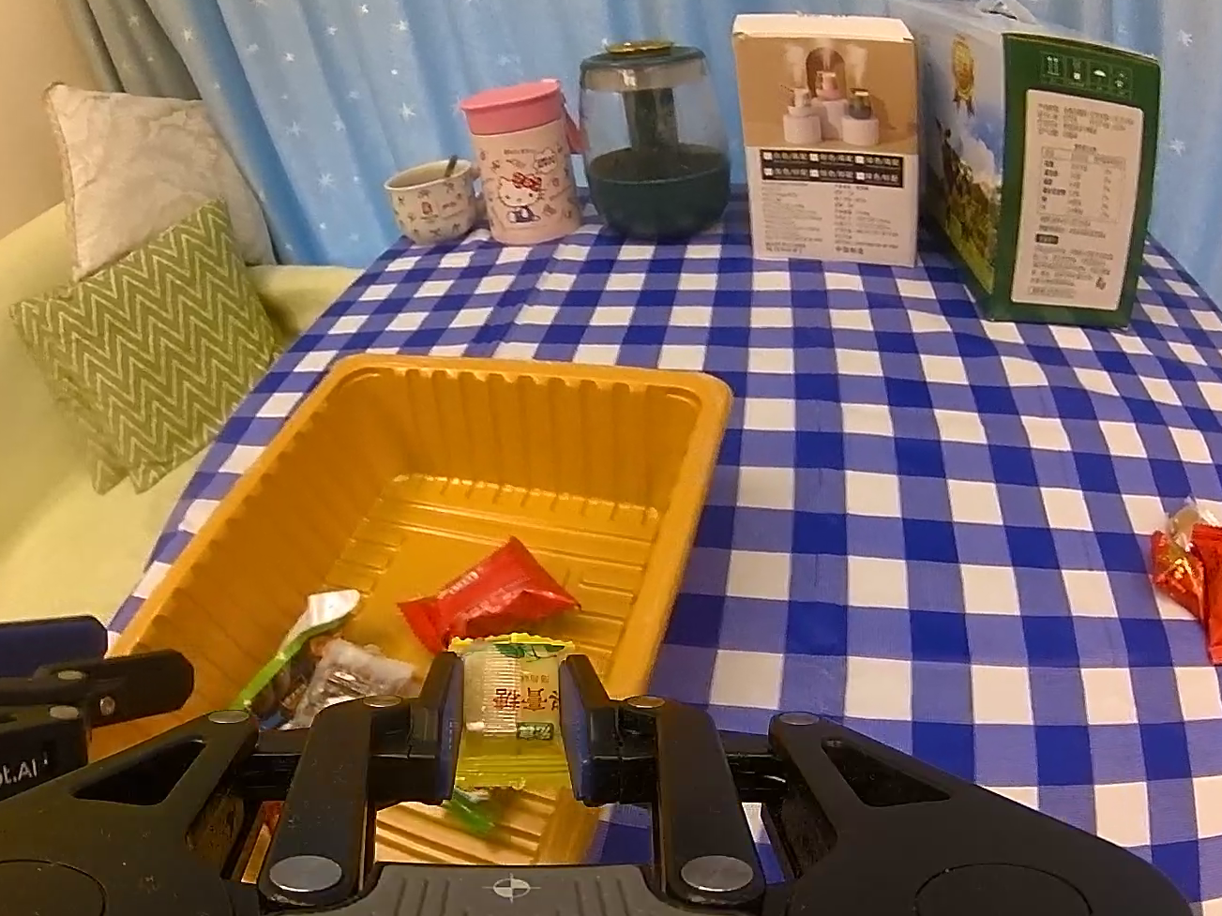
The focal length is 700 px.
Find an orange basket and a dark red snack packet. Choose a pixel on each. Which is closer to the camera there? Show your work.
Orange basket: pixel (405, 466), depth ≈ 40.2 cm
Dark red snack packet: pixel (504, 593), depth ≈ 29.4 cm
Depths: 29.4 < 40.2
Answer: dark red snack packet
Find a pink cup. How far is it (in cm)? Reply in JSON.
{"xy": [524, 136], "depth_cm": 55.2}
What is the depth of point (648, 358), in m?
0.435
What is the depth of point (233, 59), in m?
1.040
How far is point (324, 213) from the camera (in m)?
1.209
